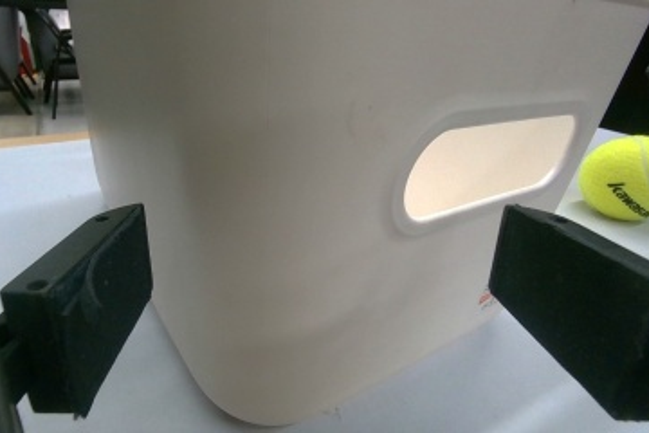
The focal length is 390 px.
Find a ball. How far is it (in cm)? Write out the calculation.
Position in the image: (624, 179)
Opposite edges: (619, 138), (619, 219)
Size in pixels = 219 - 138 = 81 px
Physical size ≈ 6.5 cm
Distance = focal length · physical size / size in pixels = 390 · 6.5 / 81 = 31.3 cm
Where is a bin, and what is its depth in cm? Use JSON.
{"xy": [330, 181], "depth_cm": 9.7}
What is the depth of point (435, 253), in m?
0.139
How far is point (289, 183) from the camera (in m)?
0.093
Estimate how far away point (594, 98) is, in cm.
14.1
